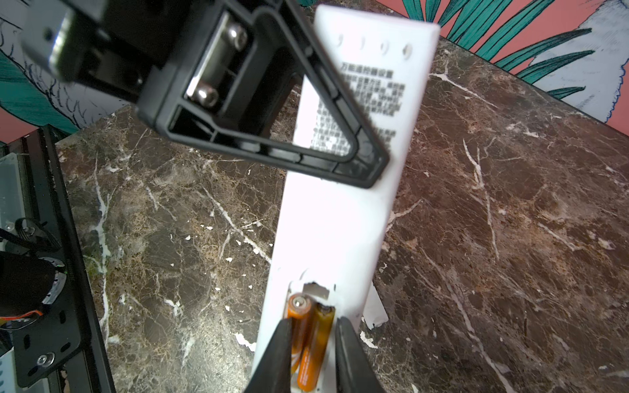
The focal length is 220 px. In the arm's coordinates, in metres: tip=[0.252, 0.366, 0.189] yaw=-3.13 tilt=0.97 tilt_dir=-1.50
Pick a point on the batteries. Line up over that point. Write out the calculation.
Batteries: at (300, 311)
Where the gripper would land: (310, 329)
Offset right in the picture ~ -0.005 m
Offset up in the picture ~ 0.006 m
Picture right, in the arm's axes = (cos(yaw), sin(yaw)) = (cos(-3.13), sin(-3.13)) = (-1.000, -0.012)
Picture up, in the arm's axes = (-sin(yaw), cos(yaw)) = (0.012, -1.000)
Move = offset right * picture right + offset up * picture up = -0.005 * (-1.000, -0.012) + 0.006 * (0.012, -1.000) = (0.005, -0.006) m
Target = tip + move = (0.252, 0.366) + (0.005, -0.006) = (0.257, 0.360) m
Length of the move = sqrt(0.005**2 + (-0.006)**2) = 0.008 m
Lined up to begin with (within 0.02 m)? 0.008 < 0.02, so yes
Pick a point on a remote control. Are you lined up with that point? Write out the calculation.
Remote control: at (343, 221)
Where the gripper would land: (310, 329)
Offset right in the picture ~ 0.015 m
Offset up in the picture ~ 0.038 m
Picture right, in the arm's axes = (cos(yaw), sin(yaw)) = (cos(-3.13), sin(-3.13)) = (-1.000, -0.012)
Picture up, in the arm's axes = (-sin(yaw), cos(yaw)) = (0.012, -1.000)
Move = offset right * picture right + offset up * picture up = 0.015 * (-1.000, -0.012) + 0.038 * (0.012, -1.000) = (-0.015, -0.038) m
Target = tip + move = (0.252, 0.366) + (-0.015, -0.038) = (0.237, 0.328) m
Length of the move = sqrt((-0.015)**2 + (-0.038)**2) = 0.041 m
Lined up (within 0.02 m)? 0.041 >= 0.02, so no
